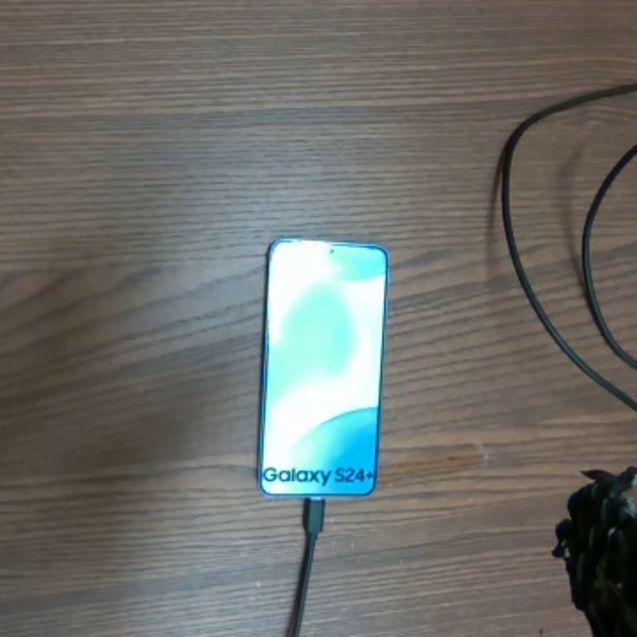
Along the gripper's pointing direction, how far is the fingertip plane from the phone seen at 330,276 in centimetres? Reply in plain English.

About 25.8 centimetres, forward only.

teleop check: sideways distance from claw to the phone seen at 330,276 in centimetres? Reply in plain English.

4.4 centimetres right, roughly.

